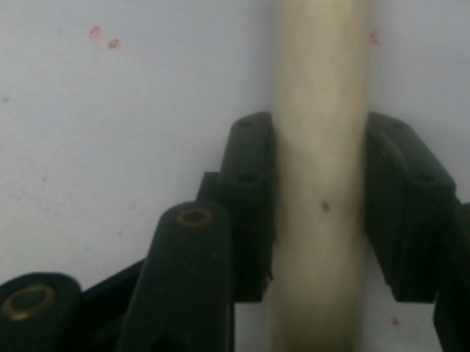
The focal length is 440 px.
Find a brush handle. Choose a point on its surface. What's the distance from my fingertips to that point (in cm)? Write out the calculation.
Where the fingertips would meet: at (315, 163), depth ≈ 11.2 cm
Brush handle: at (319, 99), depth ≈ 8.8 cm
Forward = object depth − fingertip depth = 8.8 − 11.2 = -2.4 cm
Right of the fingertips ≈ -0.1 cm
Down from the fingertips ≈ -1.4 cm
Total distance = √(forward² + right² + down²) = √((-2.4)² + (-0.1)² + (-1.4)²) = 2.8 cm
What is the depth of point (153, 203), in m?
0.11
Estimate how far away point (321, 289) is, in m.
0.08
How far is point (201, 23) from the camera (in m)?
0.12
